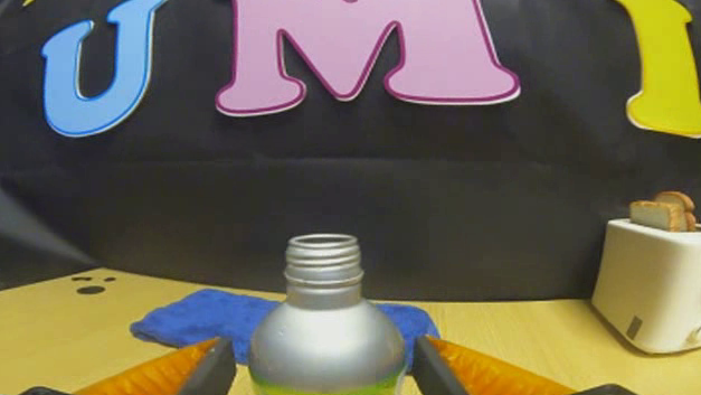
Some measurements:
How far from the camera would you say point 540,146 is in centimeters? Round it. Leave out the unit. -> 38
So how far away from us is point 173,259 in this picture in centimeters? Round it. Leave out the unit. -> 52
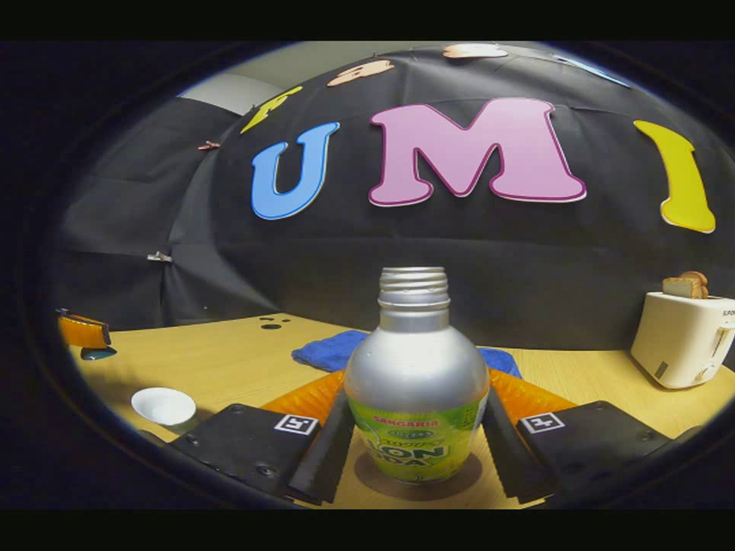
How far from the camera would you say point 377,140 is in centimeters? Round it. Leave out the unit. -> 41
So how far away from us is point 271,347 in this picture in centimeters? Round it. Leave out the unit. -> 48
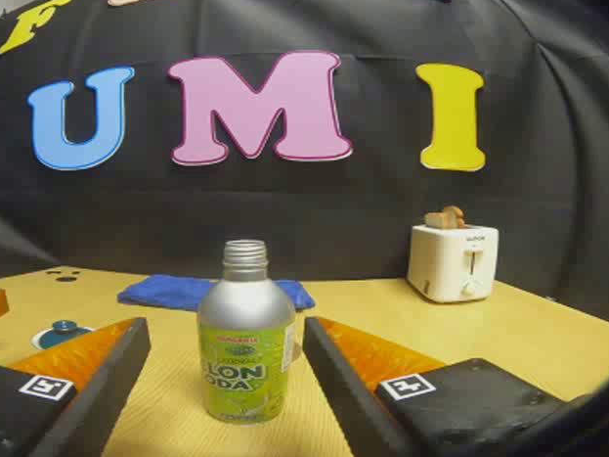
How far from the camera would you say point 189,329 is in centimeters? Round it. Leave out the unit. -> 43
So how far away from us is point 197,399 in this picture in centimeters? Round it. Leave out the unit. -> 25
